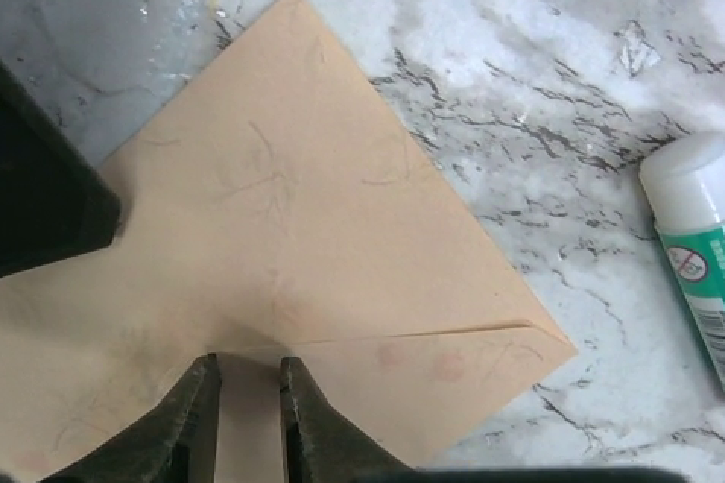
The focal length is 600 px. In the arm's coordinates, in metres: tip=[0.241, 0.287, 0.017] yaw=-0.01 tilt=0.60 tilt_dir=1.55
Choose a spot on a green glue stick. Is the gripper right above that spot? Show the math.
Green glue stick: at (696, 190)
Going straight down, the gripper lands at: (255, 366)
Offset right in the image ≈ 0.095 m
Offset up in the image ≈ 0.045 m
Image right, in the arm's axes = (cos(yaw), sin(yaw)) = (cos(-0.01), sin(-0.01)) = (1.000, -0.010)
Image up, in the arm's axes = (-sin(yaw), cos(yaw)) = (0.010, 1.000)
Move = offset right · image right + offset up · image up = 0.095 · (1.000, -0.010) + 0.045 · (0.010, 1.000) = (0.095, 0.044) m
Goal = tip + move = (0.241, 0.287) + (0.095, 0.044) = (0.336, 0.331) m
Distance to move = √(0.095² + 0.044²) = 0.105 m
Lined up (within 0.02 m)? 0.105 ≥ 0.02, so no
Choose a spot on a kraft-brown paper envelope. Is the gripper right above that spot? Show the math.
Kraft-brown paper envelope: at (295, 228)
Going straight down, the gripper lands at: (255, 366)
Offset right in the image ≈ 0.011 m
Offset up in the image ≈ 0.035 m
Image right, in the arm's axes = (cos(yaw), sin(yaw)) = (cos(-0.01), sin(-0.01)) = (1.000, -0.010)
Image up, in the arm's axes = (-sin(yaw), cos(yaw)) = (0.010, 1.000)
Move = offset right · image right + offset up · image up = 0.011 · (1.000, -0.010) + 0.035 · (0.010, 1.000) = (0.011, 0.035) m
Goal = tip + move = (0.241, 0.287) + (0.011, 0.035) = (0.252, 0.322) m
Distance to move = √(0.011² + 0.035²) = 0.037 m
Lined up (within 0.02 m)? 0.037 ≥ 0.02, so no
